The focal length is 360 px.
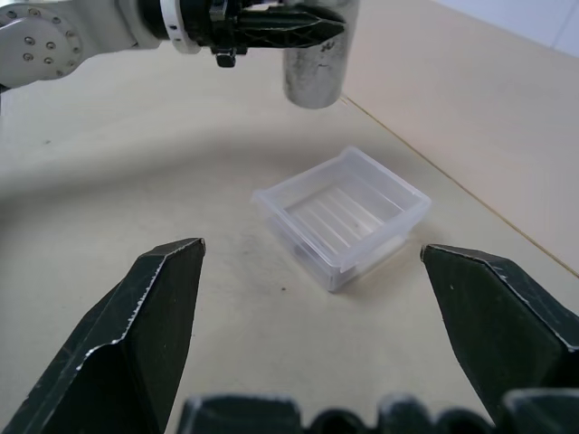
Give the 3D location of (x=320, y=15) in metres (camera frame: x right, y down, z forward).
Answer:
(0.025, -0.137, 0.241)

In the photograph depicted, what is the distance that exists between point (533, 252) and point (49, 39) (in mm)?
398

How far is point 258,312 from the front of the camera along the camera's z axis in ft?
0.82

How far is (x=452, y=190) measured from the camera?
341 mm

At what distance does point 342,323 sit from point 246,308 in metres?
0.07

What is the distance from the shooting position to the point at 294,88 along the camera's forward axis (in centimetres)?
29.3

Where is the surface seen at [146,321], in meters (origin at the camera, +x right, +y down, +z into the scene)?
(-0.025, 0.019, 0.064)

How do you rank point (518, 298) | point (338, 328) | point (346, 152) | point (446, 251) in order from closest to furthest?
point (518, 298) < point (446, 251) < point (338, 328) < point (346, 152)

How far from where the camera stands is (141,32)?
258 mm

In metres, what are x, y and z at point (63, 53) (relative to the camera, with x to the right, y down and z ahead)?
(-0.158, -0.117, 0.253)

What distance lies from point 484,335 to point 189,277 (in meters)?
0.07

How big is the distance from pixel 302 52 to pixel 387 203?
146mm

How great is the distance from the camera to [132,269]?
7.2 cm

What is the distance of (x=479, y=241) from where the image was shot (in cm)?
29.6

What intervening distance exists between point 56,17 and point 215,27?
0.11 metres

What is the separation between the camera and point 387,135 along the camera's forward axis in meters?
0.41

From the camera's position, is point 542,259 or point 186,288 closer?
point 186,288

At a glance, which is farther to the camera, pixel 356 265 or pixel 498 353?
pixel 356 265

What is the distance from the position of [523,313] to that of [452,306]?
0.02 m

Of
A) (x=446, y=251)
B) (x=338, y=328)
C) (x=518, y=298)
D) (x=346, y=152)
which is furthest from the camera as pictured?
(x=346, y=152)

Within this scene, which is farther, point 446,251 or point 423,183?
point 423,183

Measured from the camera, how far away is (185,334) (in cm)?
8.4

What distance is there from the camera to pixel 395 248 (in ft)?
0.95
